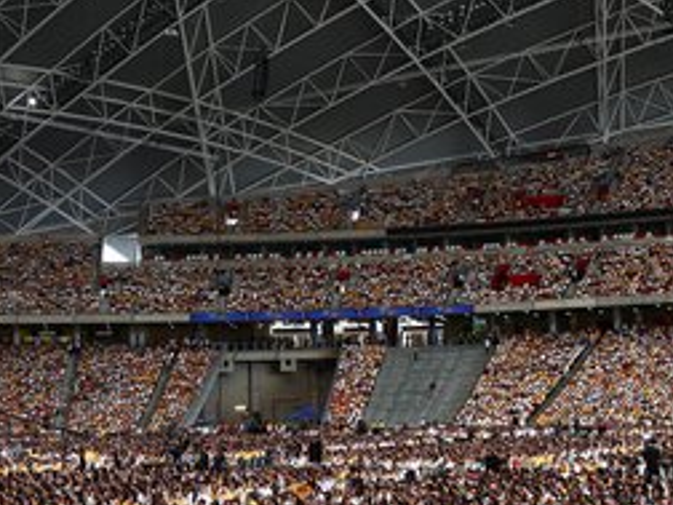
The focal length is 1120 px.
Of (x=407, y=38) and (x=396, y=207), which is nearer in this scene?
(x=407, y=38)

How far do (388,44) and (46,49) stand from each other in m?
14.2

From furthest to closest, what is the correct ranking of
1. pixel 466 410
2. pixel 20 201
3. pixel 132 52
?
pixel 20 201 → pixel 466 410 → pixel 132 52

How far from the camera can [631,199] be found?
57.6 meters

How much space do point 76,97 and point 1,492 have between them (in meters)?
25.1

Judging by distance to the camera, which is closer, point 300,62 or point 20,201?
point 300,62

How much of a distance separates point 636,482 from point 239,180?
41570 millimetres

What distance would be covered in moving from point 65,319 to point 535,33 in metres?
29.8

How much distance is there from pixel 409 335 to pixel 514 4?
2350 cm

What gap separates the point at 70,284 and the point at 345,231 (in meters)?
15.7

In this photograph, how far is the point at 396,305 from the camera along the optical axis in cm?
5993

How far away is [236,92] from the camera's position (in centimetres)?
5126

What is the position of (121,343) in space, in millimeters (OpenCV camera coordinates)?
(-12275, 5220, 64776)

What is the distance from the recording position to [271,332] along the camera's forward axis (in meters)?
64.3

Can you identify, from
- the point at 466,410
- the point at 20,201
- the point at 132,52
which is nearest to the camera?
the point at 132,52

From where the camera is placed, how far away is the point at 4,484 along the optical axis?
28.1 m

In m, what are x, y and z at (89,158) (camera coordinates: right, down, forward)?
(-12.52, -4.73, 57.73)

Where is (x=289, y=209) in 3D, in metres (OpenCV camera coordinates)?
(-2.68, -2.47, 65.60)

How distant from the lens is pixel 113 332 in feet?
216

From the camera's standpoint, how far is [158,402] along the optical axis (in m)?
57.9

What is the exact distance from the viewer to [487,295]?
58192 mm

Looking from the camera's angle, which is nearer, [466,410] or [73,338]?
[466,410]

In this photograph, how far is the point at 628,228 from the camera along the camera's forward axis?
193ft
